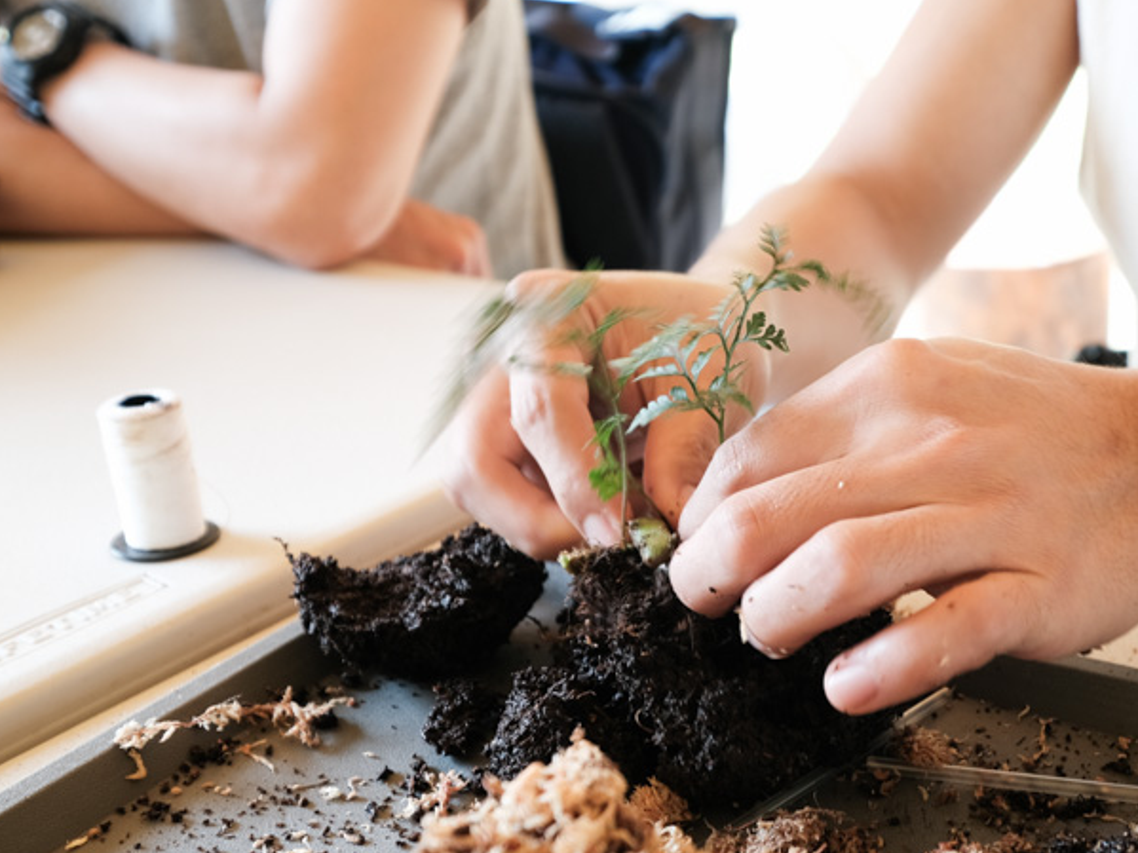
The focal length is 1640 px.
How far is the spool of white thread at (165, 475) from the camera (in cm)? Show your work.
Edges: (124, 394), (171, 559)
Actual span ≈ 5.1 cm
Span in the image = sqrt((171 - 124)^2 + (559 - 394)^2) = 172 px
Distance = focal length * actual span / span in the image = 1640 * 5.1 / 172 = 48.6 cm
